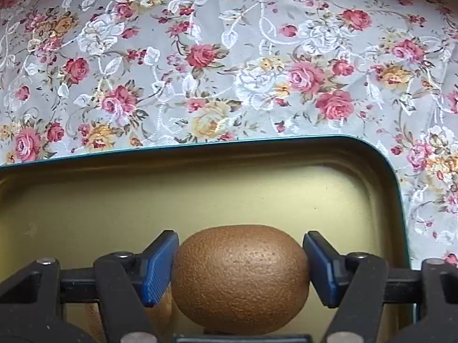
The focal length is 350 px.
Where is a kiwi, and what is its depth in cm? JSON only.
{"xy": [240, 280], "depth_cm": 11.6}
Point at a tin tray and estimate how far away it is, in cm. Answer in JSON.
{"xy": [20, 208], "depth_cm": 23.3}
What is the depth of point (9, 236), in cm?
22.7
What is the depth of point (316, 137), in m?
0.21
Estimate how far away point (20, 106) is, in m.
0.26
